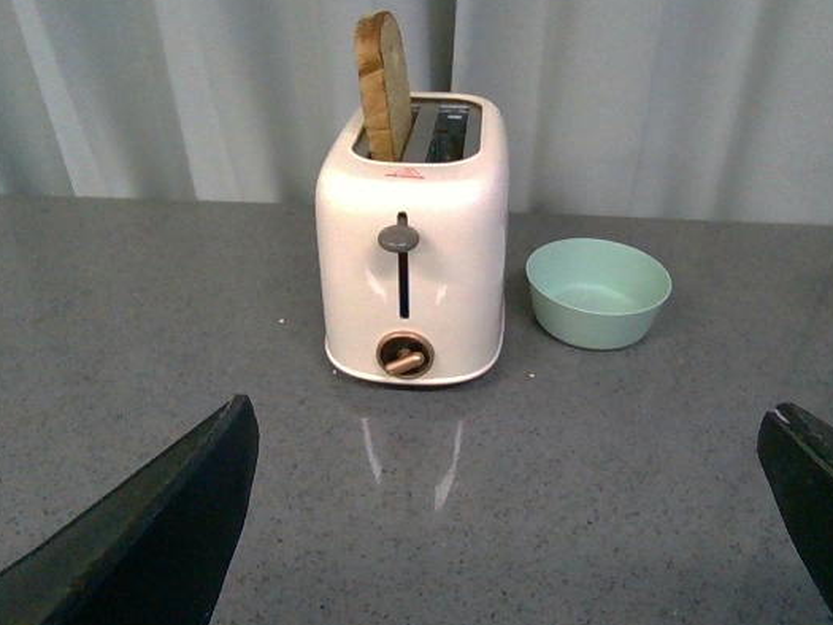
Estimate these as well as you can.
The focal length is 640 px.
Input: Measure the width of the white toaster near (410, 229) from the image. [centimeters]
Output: 12.2 centimeters.
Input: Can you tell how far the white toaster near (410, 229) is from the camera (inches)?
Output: 14.8 inches.
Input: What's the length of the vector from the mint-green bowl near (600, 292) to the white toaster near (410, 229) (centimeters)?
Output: 26.2 centimeters.
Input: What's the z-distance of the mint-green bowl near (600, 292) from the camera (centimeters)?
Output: 57.8 centimeters.
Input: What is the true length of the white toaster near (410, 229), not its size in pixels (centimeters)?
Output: 18.9 centimeters.
